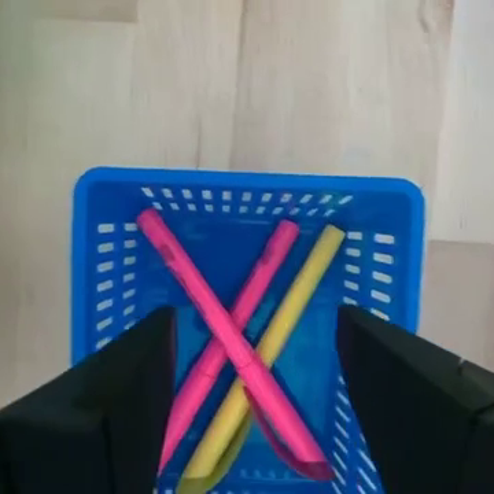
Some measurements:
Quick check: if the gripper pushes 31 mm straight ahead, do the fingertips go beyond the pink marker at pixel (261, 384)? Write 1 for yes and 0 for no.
0
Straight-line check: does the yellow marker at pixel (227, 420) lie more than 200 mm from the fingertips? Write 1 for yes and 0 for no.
0
